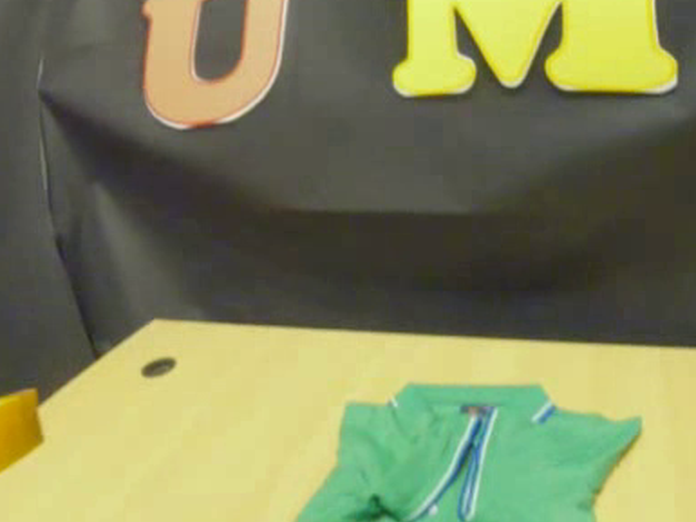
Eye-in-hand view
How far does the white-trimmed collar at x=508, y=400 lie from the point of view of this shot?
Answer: The depth is 56.7 centimeters.
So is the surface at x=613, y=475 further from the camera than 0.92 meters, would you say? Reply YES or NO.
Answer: NO
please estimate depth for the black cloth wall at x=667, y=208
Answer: Roughly 59.0 centimeters from the viewpoint.
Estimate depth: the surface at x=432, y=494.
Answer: 43.9 centimeters from the camera.
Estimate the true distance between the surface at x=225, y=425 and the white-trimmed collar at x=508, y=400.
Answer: Roughly 31.9 centimeters.
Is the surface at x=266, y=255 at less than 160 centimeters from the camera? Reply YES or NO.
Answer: YES
